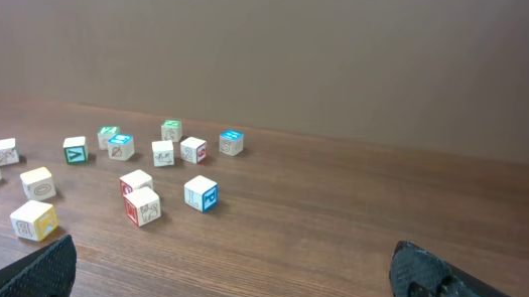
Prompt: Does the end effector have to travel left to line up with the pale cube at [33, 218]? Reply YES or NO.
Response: YES.

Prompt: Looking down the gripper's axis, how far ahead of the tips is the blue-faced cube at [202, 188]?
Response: About 26.3 centimeters.

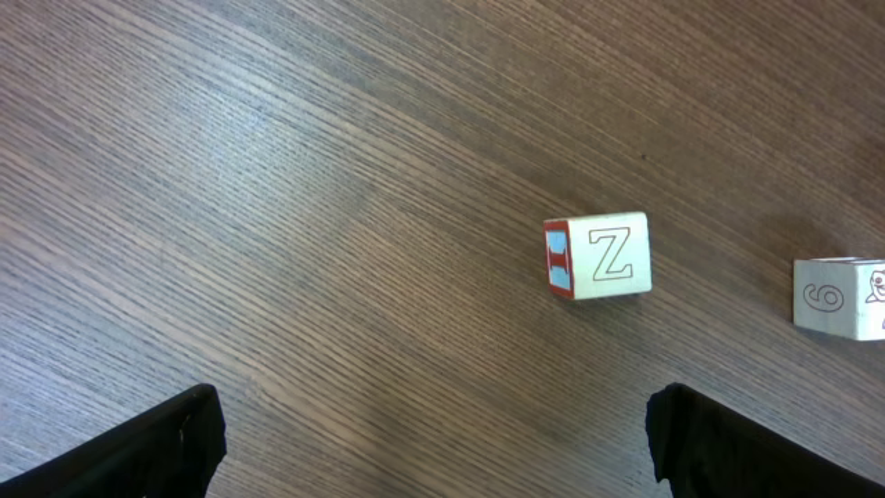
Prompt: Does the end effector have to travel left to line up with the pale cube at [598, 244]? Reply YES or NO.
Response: NO.

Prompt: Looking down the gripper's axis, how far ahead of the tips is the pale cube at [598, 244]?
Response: About 7.7 centimeters.

